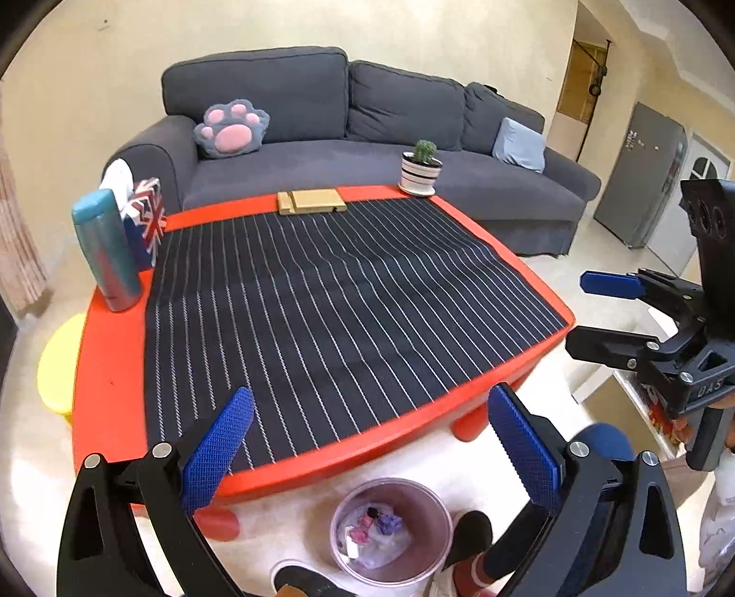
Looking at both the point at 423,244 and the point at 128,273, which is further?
the point at 423,244

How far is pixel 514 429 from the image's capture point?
3.26 inches

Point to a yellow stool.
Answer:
[56,367]

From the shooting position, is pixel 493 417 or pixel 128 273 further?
pixel 128 273

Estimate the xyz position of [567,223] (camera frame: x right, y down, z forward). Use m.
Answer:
(1.218, -0.467, 1.427)

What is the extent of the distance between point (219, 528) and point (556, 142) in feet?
12.343

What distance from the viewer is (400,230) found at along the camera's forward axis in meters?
0.517

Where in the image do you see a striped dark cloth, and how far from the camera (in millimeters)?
[339,296], 365 millimeters

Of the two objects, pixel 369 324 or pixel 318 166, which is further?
pixel 318 166

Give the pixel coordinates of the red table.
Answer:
(108, 367)

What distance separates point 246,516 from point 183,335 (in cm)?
50.3

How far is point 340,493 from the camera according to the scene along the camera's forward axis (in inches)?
22.46

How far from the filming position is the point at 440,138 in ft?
4.228

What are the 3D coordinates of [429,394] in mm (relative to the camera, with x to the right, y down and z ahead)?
(63, 96, 278)

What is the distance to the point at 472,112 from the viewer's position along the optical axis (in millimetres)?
1271

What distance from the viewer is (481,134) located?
1347mm

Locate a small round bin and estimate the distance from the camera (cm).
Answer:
(429, 504), 42.8 cm

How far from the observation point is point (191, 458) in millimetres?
62

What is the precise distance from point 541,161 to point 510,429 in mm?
2012

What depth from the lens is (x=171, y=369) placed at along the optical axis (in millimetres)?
251

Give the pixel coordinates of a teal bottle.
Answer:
(108,253)

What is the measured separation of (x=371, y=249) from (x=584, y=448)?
417mm

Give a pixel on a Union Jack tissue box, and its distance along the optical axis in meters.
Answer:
[148, 220], 0.341 meters
